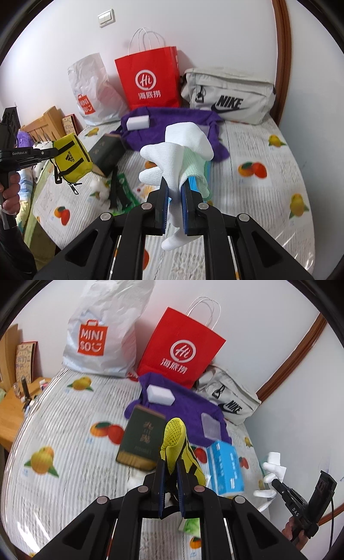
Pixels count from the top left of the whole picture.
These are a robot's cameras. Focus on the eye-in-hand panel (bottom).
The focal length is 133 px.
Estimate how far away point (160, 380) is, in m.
0.444
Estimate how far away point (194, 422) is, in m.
0.441
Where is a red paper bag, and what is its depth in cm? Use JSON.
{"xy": [180, 351], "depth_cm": 38.1}
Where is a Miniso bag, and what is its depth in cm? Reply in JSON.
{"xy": [100, 334], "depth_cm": 22.7}
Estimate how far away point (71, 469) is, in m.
0.196
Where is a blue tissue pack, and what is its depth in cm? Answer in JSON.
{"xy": [225, 469], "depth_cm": 31.6}
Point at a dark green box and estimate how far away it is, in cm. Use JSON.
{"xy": [143, 438], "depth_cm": 24.4}
